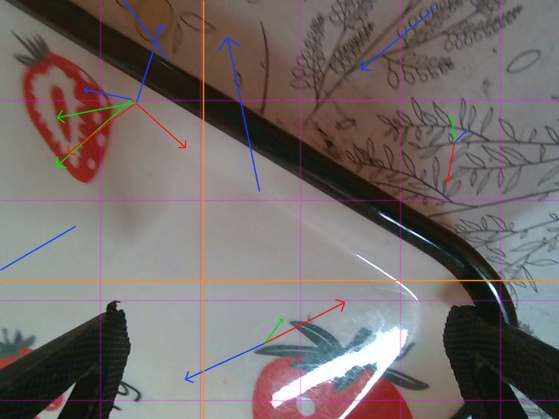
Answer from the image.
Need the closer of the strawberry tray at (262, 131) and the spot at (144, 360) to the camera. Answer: strawberry tray at (262, 131)
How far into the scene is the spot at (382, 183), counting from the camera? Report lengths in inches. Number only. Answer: 4.0
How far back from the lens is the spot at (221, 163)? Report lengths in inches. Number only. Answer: 4.1
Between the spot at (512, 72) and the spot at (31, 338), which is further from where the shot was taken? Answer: spot at (31, 338)
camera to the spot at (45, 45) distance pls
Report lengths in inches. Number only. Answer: 4.0
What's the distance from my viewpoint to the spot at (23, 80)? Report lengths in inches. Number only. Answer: 4.2
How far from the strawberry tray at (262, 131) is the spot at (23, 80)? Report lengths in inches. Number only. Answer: 3.1
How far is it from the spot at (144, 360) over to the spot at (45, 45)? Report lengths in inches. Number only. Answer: 4.6
